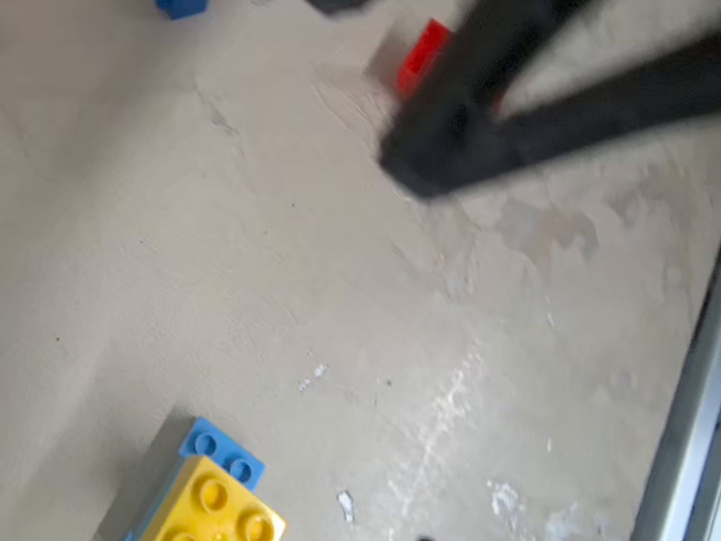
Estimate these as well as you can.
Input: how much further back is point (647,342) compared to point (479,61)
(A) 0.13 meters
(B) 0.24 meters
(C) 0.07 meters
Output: (B) 0.24 meters
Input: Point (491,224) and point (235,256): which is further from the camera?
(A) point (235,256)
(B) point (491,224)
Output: (B) point (491,224)
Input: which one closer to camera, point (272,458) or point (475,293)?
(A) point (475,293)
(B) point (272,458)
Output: (B) point (272,458)
